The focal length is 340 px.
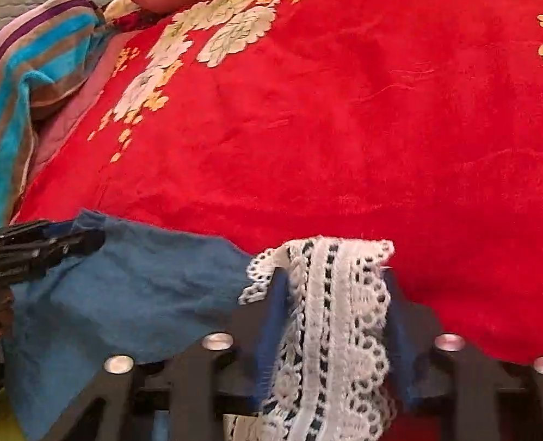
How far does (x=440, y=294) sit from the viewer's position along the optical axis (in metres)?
0.095

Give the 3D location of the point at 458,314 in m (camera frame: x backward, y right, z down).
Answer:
(-0.087, 0.056, 0.030)

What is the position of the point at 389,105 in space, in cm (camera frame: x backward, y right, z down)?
(-15.6, 5.9, -5.9)

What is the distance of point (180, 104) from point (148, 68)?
235 millimetres

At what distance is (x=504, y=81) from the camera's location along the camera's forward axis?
0.115m

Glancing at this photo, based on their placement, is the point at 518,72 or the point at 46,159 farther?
the point at 46,159

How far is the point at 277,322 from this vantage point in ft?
0.308

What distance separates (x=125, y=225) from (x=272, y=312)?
0.170 metres

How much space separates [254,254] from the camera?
6.21 inches

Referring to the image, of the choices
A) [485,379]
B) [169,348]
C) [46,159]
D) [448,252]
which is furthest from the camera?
[46,159]

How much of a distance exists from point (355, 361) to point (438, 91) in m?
0.130

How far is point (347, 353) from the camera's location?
8.7 cm

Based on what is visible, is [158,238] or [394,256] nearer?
[394,256]

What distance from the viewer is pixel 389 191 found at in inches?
5.10

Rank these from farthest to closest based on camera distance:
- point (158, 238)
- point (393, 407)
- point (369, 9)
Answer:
1. point (369, 9)
2. point (158, 238)
3. point (393, 407)

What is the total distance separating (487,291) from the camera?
85 millimetres

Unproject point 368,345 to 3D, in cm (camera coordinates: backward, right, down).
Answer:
(-8.7, 2.6, 3.6)

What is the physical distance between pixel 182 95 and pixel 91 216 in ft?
0.509

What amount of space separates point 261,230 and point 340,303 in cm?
7.7

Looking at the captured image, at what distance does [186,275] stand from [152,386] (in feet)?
0.307

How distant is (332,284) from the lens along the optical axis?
97mm

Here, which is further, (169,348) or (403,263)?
(169,348)

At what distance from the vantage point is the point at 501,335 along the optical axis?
75 mm
